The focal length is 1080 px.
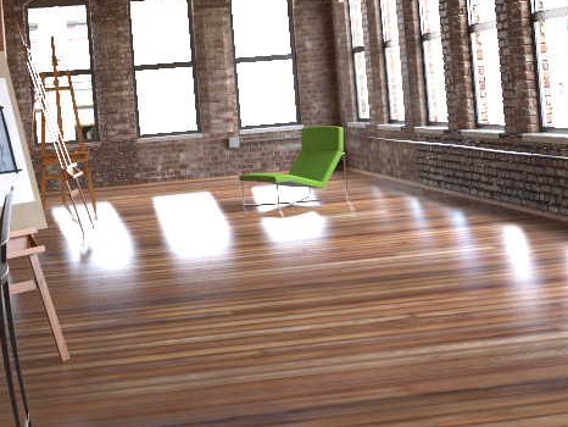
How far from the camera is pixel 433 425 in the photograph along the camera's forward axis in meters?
4.08

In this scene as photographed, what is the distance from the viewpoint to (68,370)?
5207 millimetres

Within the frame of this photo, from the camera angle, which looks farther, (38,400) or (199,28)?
(199,28)

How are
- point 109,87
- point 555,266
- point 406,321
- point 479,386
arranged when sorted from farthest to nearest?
point 109,87
point 555,266
point 406,321
point 479,386

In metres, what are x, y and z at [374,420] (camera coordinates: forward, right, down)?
(4.18, 0.33, 0.76)

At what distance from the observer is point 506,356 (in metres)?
4.96

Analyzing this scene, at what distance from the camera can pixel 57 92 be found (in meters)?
13.3

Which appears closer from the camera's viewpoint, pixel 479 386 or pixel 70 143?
pixel 479 386

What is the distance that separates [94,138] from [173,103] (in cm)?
125

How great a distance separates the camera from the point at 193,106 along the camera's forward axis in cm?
1562

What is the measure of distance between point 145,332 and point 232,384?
4.11 ft

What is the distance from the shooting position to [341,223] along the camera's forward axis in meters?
9.81

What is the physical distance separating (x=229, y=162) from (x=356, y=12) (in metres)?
2.82

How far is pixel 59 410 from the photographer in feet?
14.9

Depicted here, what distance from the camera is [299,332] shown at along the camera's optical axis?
569cm

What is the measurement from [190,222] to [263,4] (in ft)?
19.5

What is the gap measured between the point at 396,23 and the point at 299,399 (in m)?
9.46

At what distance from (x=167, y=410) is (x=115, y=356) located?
1023mm

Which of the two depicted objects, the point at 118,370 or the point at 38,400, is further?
the point at 118,370

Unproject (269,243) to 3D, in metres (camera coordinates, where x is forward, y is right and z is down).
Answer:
(8.92, -0.12, 0.24)

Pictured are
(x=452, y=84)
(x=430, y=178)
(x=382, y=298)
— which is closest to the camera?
(x=382, y=298)

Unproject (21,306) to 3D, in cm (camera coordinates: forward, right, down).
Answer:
(689, -167, 59)

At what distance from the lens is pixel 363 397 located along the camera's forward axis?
14.7 ft
